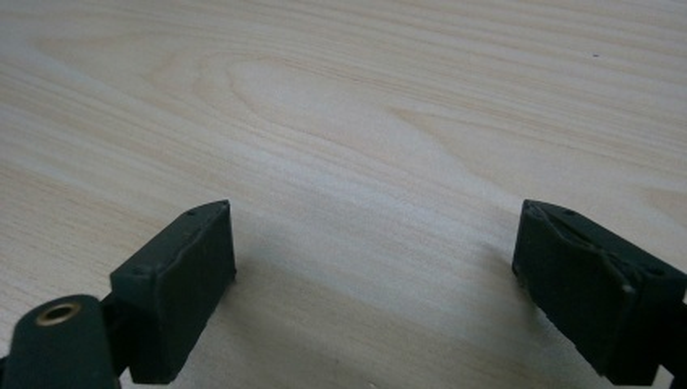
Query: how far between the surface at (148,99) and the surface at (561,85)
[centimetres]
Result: 16.0 cm
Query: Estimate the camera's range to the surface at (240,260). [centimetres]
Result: 10.4 cm
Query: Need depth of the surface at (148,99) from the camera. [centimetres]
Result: 13.6 cm
